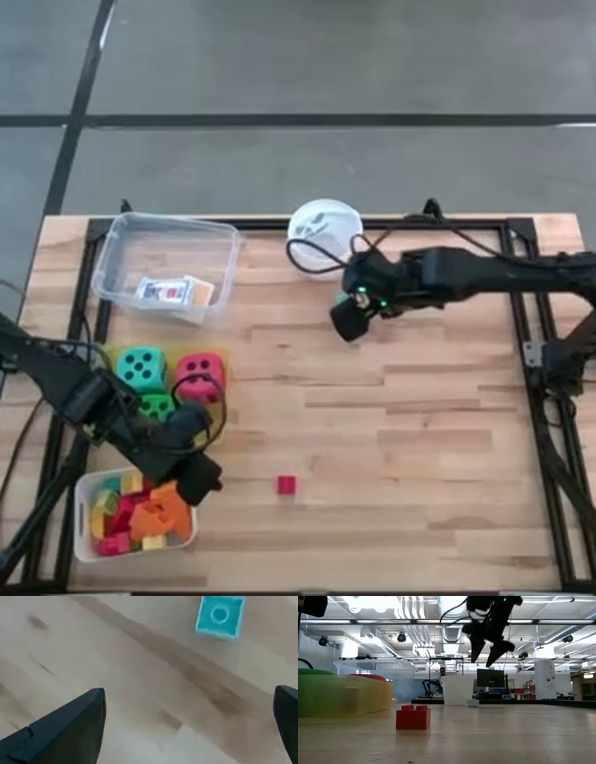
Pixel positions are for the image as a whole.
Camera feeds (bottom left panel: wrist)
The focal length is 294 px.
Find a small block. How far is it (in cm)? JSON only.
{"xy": [222, 614], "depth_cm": 22.4}
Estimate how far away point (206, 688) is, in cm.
24.0
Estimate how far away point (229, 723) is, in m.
0.236
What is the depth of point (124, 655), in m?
0.248
